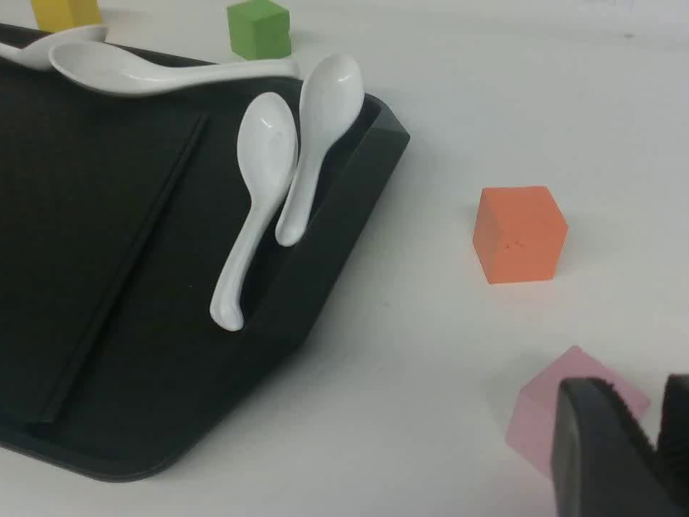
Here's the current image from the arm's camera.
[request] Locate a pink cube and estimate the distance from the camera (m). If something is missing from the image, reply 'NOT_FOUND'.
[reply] (x=538, y=423), 0.234 m
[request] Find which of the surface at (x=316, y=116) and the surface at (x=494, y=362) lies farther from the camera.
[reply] surface at (x=316, y=116)
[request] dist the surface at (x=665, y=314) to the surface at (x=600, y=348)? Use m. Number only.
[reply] 0.043
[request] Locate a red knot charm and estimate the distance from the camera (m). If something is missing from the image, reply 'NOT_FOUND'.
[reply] NOT_FOUND
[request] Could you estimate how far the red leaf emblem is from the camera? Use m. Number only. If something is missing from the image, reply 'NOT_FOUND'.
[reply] NOT_FOUND
